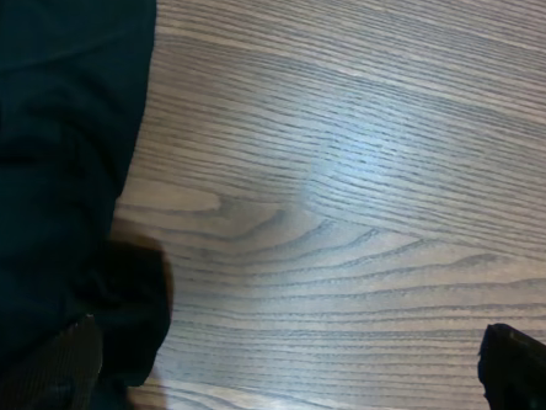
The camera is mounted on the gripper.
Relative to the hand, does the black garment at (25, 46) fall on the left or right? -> left
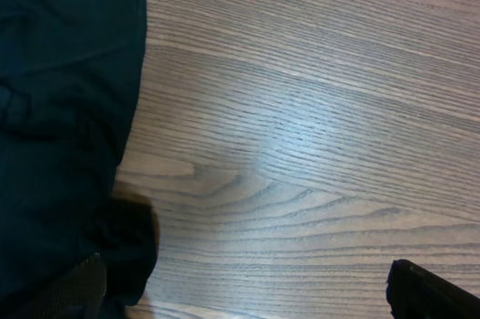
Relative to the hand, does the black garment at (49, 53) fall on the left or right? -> left
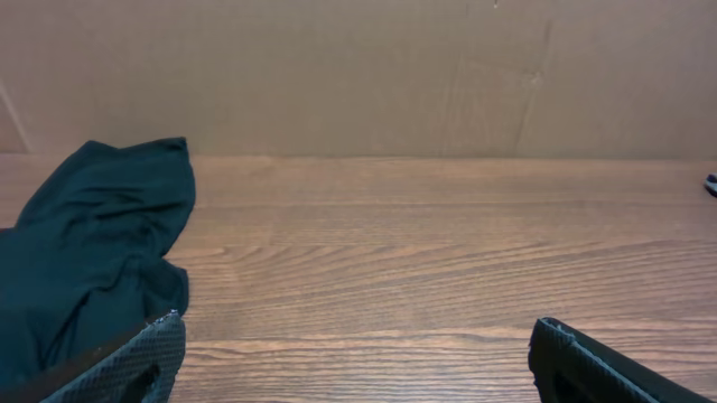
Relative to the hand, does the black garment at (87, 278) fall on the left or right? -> left
